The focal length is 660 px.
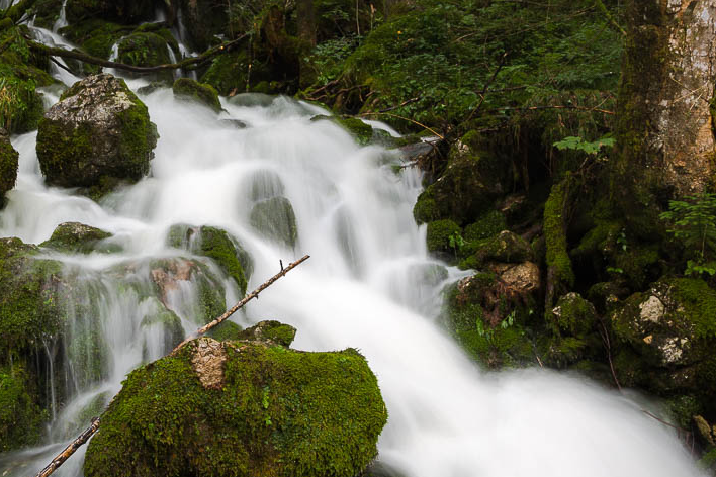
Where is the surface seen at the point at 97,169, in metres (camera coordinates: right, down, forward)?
(-3.33, -0.88, 8.20)

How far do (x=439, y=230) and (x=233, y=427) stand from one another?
4.39 meters

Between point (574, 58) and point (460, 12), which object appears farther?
point (460, 12)

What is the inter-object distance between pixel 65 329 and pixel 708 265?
4.95 metres

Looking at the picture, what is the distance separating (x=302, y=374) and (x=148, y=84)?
32.5 ft

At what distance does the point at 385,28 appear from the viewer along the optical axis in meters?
11.7

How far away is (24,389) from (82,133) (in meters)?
4.29

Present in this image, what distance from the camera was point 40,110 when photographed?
32.3 ft

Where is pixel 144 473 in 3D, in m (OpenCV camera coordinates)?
(-1.29, 1.42, 3.79)

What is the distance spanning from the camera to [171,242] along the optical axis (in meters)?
6.81

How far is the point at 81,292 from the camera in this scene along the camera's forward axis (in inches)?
206

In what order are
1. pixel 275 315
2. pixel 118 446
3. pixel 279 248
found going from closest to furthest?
pixel 118 446, pixel 275 315, pixel 279 248

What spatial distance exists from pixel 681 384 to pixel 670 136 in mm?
1890

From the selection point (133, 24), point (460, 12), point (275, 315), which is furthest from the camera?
point (133, 24)

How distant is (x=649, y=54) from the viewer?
554 centimetres

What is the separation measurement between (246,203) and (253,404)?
15.2 feet

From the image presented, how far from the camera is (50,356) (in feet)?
16.0

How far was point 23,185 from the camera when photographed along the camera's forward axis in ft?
26.0

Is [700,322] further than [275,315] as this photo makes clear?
No

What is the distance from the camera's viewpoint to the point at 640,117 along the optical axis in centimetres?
562

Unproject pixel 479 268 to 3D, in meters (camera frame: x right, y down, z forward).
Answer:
(1.20, 0.32, 6.93)

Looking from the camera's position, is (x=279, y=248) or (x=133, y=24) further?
(x=133, y=24)

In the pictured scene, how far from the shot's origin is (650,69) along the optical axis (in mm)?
5553
